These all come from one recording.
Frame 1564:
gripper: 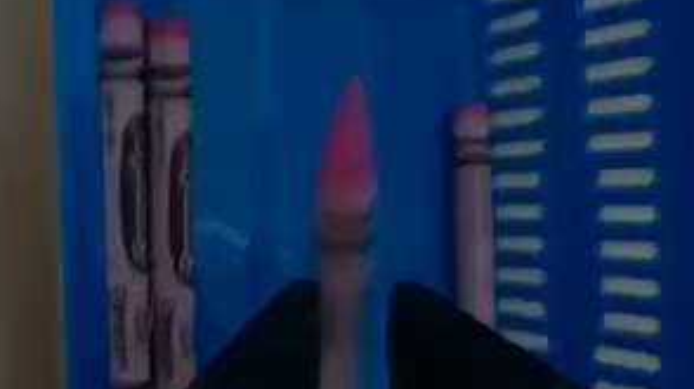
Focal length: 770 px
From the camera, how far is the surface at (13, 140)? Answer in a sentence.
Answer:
Looking through the camera, the surface at (13, 140) is about 13.4 centimetres away.
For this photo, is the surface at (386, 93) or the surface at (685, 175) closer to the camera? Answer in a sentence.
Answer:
Of the surface at (386, 93) and the surface at (685, 175), the shallower in depth is the surface at (685, 175).
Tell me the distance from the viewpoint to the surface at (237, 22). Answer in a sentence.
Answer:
The surface at (237, 22) has a depth from the camera of 15.3 centimetres.
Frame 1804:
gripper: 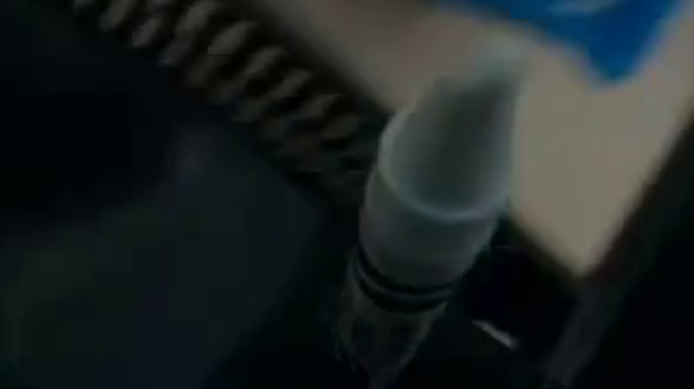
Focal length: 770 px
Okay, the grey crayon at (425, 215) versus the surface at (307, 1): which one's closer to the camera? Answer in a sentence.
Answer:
Depth-wise, of the grey crayon at (425, 215) and the surface at (307, 1), the nearer is the grey crayon at (425, 215).
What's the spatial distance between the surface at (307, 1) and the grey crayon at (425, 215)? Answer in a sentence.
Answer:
The vector from the surface at (307, 1) to the grey crayon at (425, 215) has a length of 12.8 centimetres.
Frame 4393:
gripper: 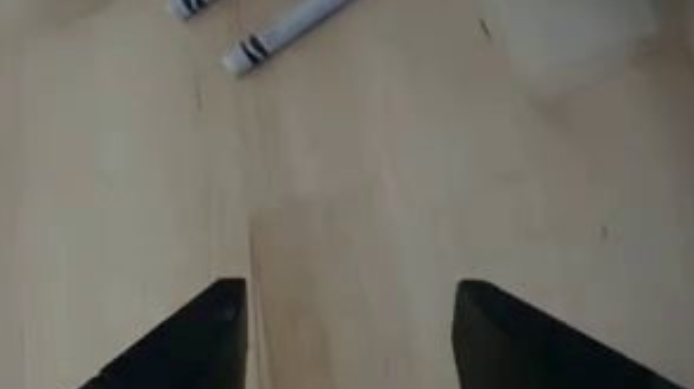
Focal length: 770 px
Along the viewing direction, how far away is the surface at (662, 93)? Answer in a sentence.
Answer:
Measured from the camera, the surface at (662, 93) is 21.7 centimetres away.
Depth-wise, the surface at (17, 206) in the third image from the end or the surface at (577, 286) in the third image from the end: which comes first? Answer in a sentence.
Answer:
Checking the surface at (17, 206) in the third image from the end against the surface at (577, 286) in the third image from the end, the one with less depth is the surface at (17, 206) in the third image from the end.
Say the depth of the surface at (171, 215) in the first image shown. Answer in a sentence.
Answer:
The surface at (171, 215) in the first image shown appears at a camera distance of 13.8 centimetres.
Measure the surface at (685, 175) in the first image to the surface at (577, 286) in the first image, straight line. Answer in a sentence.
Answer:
distance from the surface at (685, 175) in the first image to the surface at (577, 286) in the first image is roughly 3.3 centimetres
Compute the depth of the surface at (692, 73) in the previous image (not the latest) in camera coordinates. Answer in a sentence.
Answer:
The camera sees the surface at (692, 73) in the previous image (not the latest) at a depth of 25.6 centimetres.
